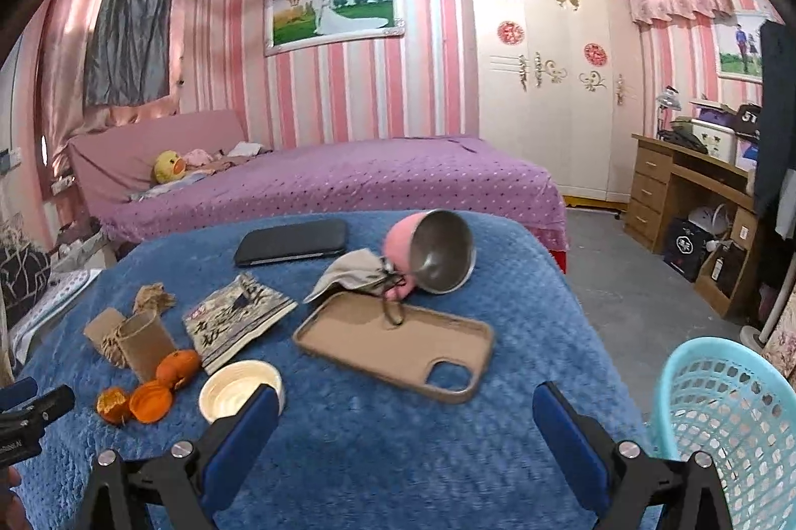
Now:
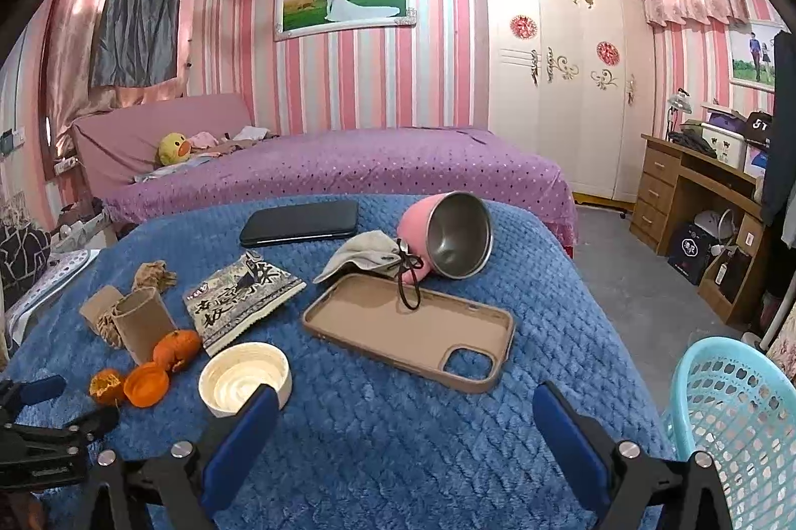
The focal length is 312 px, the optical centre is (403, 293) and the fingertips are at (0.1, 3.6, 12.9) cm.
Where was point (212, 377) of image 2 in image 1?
[211, 393]
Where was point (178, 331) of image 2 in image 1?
[179, 351]
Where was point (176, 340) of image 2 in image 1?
[177, 360]
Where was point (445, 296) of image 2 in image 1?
[428, 311]
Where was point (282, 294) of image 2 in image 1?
[275, 314]
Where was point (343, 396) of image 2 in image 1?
[331, 408]
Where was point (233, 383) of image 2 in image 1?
[231, 398]
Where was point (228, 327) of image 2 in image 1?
[225, 346]
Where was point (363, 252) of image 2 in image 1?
[350, 271]
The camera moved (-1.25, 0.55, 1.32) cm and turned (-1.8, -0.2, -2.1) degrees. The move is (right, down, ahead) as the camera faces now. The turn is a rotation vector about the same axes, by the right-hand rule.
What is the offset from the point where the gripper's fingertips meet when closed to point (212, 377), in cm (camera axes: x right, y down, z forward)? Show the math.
Match in image 1: (211, 393)
Lens distortion: too large to triangulate
Depth by eye: about 16.6 cm
Right of the camera: about -12.2 cm
Down from the camera: about 5.3 cm
From the fingertips = (right, down, depth) - fingertips = (-12.2, 5.3, 16.6) - (0.1, 3.6, 12.9) = (-12.3, 1.7, 3.7) cm
Between the fingers? no
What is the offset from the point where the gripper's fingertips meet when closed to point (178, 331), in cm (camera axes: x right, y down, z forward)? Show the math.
Match in image 1: (179, 351)
Lens distortion: too large to triangulate
Depth by eye: about 18.8 cm
Right of the camera: about -17.0 cm
Down from the camera: about 2.8 cm
From the fingertips = (right, down, depth) - fingertips = (-17.0, 2.8, 18.8) - (0.1, 3.6, 12.9) = (-17.1, -0.8, 5.9) cm
Between the fingers? no
